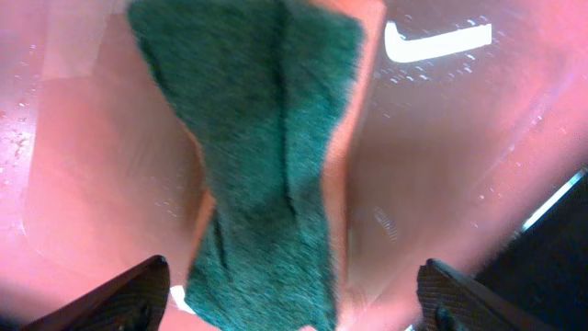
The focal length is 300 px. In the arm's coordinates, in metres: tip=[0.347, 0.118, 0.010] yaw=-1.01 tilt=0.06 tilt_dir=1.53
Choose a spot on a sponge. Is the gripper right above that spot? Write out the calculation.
Sponge: at (252, 59)
Spot straight below the gripper: (292, 271)
Gap right in the image ≈ -0.008 m
Gap up in the image ≈ 0.065 m
Image right, in the arm's axes = (cos(yaw), sin(yaw)) = (cos(-1.01), sin(-1.01)) = (0.532, -0.847)
Image up, in the arm's axes = (-sin(yaw), cos(yaw)) = (0.847, 0.532)
Move = gap right · image right + gap up · image up = -0.008 · (0.532, -0.847) + 0.065 · (0.847, 0.532) = (0.051, 0.041) m
New position = tip + move = (0.347, 0.118) + (0.051, 0.041) = (0.398, 0.159) m
Distance to move = √(0.051² + 0.041²) = 0.065 m
Lined up (within 0.02 m)? 0.065 ≥ 0.02, so no
